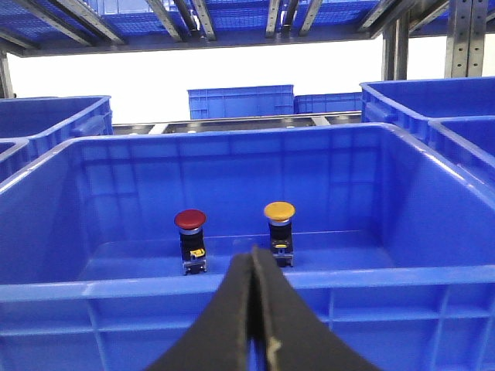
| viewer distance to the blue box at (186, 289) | 8.3 inches |
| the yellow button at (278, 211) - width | 1.5 inches |
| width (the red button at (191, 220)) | 1.5 inches |
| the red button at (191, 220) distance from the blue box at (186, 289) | 10.0 inches |
